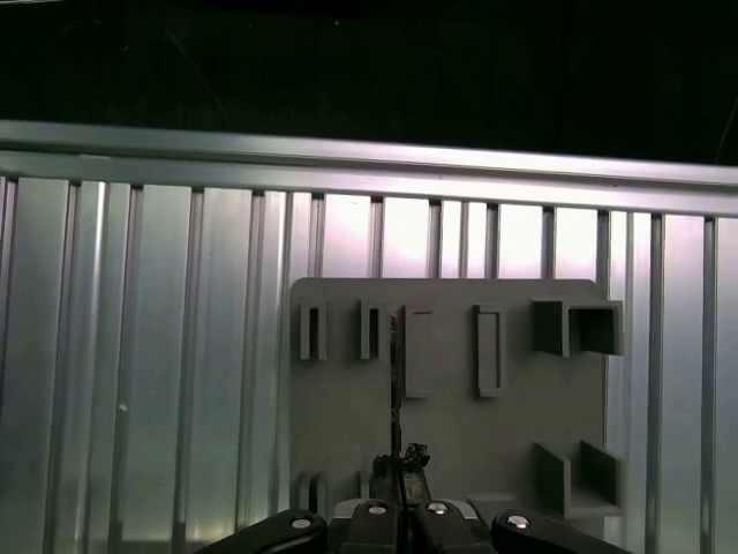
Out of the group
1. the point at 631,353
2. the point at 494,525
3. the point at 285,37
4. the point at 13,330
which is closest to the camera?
the point at 494,525

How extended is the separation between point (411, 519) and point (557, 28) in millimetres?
1344

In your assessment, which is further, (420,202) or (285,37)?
(285,37)

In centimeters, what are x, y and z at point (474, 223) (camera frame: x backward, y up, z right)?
(-31.1, 4.0, 7.2)

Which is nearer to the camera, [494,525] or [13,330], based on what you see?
[494,525]

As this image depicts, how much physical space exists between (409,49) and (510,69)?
0.847 feet

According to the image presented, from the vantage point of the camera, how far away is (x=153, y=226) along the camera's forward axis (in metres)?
0.30

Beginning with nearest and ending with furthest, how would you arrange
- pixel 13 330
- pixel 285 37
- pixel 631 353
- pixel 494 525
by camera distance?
pixel 494 525
pixel 13 330
pixel 631 353
pixel 285 37

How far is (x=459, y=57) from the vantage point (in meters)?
1.13

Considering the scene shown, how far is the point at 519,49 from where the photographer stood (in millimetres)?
1145

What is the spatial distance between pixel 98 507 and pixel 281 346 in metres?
0.15

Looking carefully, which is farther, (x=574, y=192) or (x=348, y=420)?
(x=574, y=192)

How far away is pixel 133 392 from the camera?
290mm

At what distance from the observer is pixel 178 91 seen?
1086 mm

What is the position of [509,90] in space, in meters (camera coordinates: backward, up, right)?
(-1.138, 0.480, 0.351)

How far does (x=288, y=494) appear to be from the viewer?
294 millimetres

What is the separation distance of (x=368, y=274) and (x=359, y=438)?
0.11 metres

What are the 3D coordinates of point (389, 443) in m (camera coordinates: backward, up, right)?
(-0.294, -0.104, 0.013)

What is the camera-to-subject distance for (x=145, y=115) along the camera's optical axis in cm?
107.9

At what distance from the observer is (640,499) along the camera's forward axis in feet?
1.01

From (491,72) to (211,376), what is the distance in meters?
1.10

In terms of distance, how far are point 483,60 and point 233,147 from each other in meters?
1.03

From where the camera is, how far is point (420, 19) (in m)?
1.13
